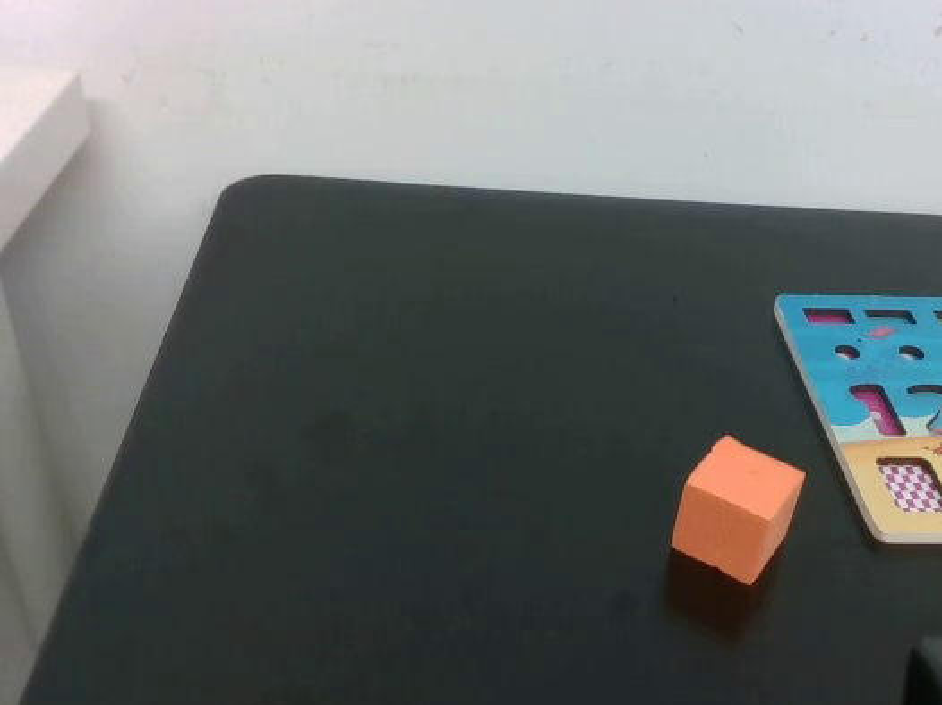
**Question:** The orange cube seen at (738, 500) is the target. Which way does the checkered square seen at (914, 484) have to move in the image to reach it, right or left?
**Answer:** Left

**Question:** Would the gripper, opening to 92 mm, be too small for the orange cube seen at (738, 500)? Answer yes or no.
**Answer:** No

